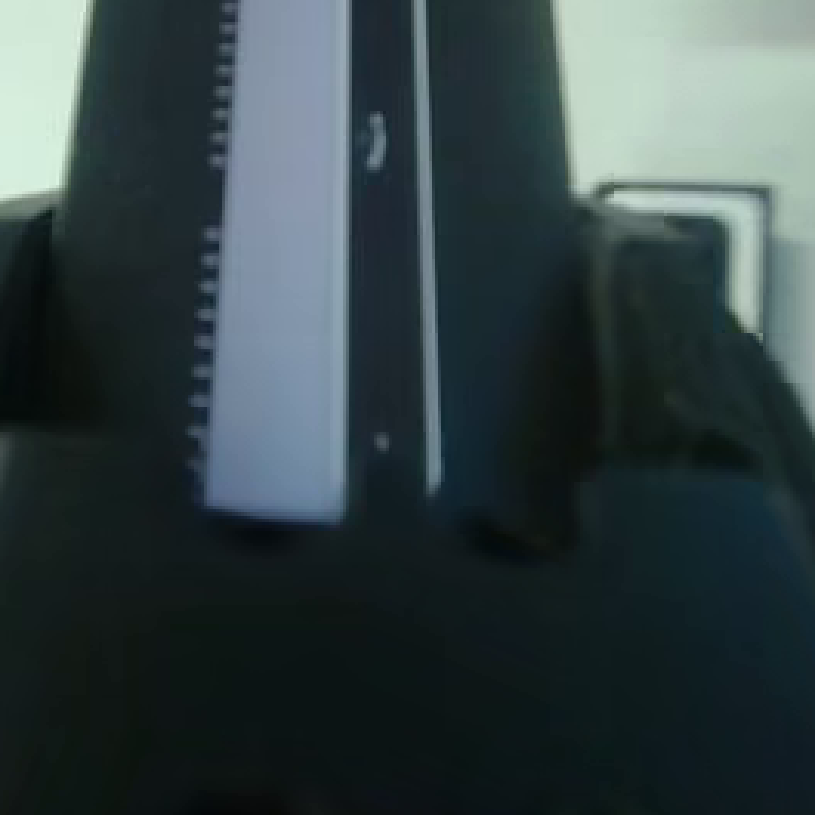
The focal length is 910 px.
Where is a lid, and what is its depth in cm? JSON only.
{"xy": [322, 134], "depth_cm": 9.9}
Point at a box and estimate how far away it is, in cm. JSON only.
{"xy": [723, 236], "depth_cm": 24.9}
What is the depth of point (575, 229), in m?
0.10
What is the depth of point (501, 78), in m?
0.10
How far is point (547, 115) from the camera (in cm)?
10.3
